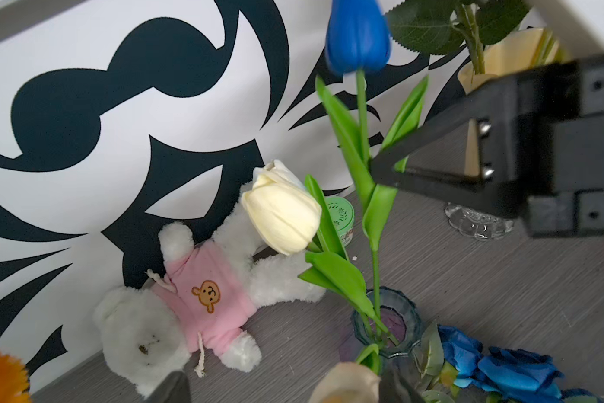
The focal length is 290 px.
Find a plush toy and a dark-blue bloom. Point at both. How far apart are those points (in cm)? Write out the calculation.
Plush toy: pixel (182, 316), depth ≈ 37.9 cm
Dark-blue bloom: pixel (461, 349), depth ≈ 31.1 cm
Offset in the image plane ≈ 32.3 cm
Depth offset = 37.9 - 31.1 = 6.8 cm
Total distance = sqrt(offset in the image plane^2 + depth offset^2) = sqrt(32.3^2 + 6.8^2) = 33.0 cm
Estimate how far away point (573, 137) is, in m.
0.11
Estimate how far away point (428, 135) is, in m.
0.14
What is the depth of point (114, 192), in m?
0.35
